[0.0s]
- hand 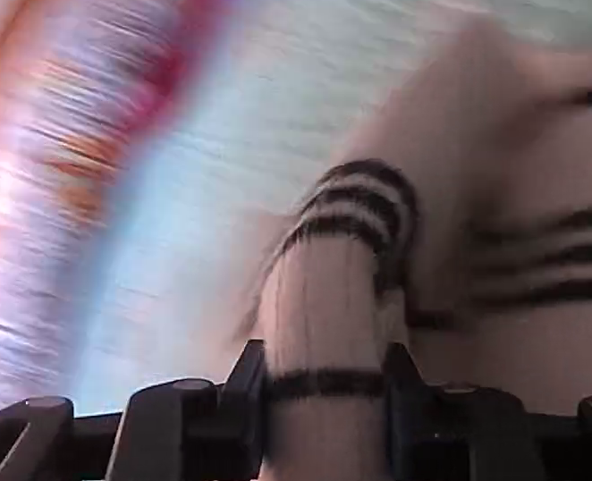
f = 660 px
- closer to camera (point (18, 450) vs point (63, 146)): point (18, 450)
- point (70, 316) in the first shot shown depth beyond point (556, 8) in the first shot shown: 833 millimetres
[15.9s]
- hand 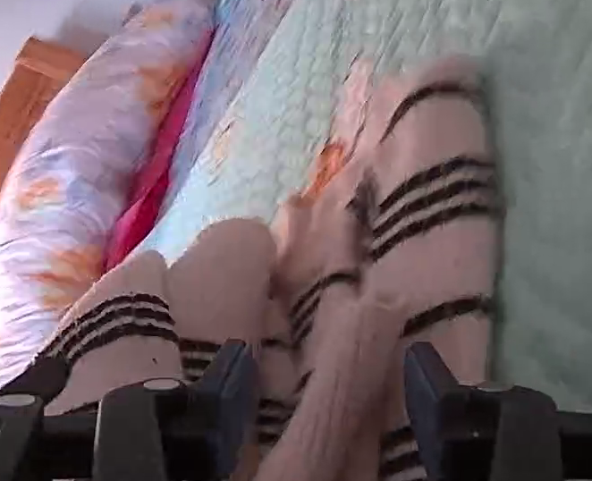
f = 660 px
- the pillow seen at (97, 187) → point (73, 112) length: 186 millimetres
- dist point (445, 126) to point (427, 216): 30 millimetres
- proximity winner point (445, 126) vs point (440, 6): point (445, 126)
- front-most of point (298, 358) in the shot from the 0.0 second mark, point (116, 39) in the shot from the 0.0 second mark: point (298, 358) in the shot from the 0.0 second mark
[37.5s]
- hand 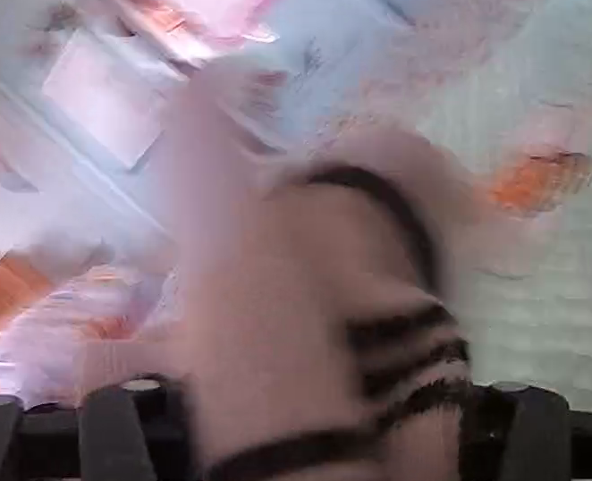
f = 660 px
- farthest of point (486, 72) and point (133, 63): point (133, 63)
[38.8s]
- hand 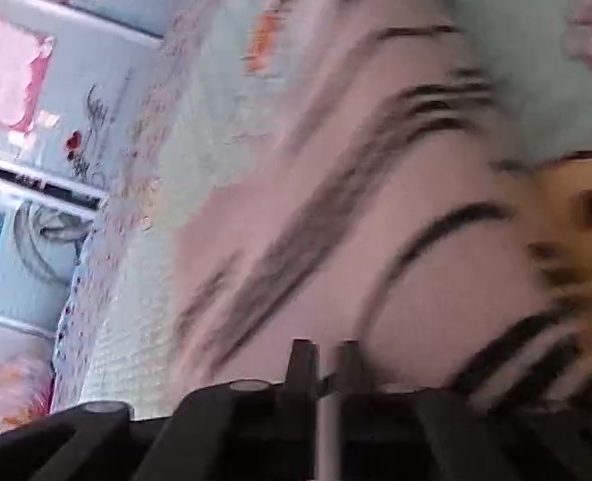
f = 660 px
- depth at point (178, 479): 70 millimetres
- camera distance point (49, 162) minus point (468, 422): 2368 millimetres
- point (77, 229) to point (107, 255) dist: 1459 millimetres
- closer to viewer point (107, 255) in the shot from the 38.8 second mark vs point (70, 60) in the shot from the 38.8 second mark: point (107, 255) in the shot from the 38.8 second mark
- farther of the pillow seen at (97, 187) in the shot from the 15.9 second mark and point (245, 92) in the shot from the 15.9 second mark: the pillow seen at (97, 187) in the shot from the 15.9 second mark
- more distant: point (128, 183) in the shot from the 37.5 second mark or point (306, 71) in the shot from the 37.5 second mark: point (128, 183) in the shot from the 37.5 second mark
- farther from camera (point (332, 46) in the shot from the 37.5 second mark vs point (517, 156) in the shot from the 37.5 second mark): point (332, 46) in the shot from the 37.5 second mark
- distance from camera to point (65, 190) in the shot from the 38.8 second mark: 2514 millimetres
